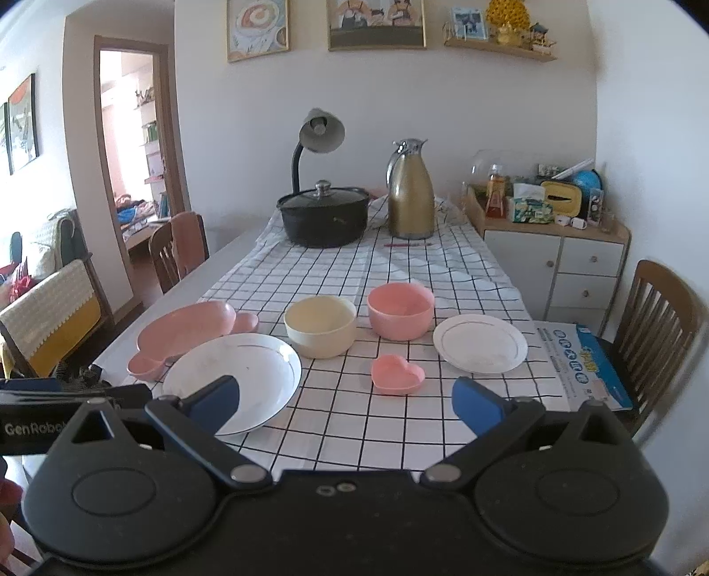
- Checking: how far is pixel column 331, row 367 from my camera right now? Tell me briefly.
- 0.476 metres.
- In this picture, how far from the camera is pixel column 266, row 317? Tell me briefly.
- It's roughly 0.605 metres from the lens.
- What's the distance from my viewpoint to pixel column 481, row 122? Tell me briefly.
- Approximately 1.069 metres.
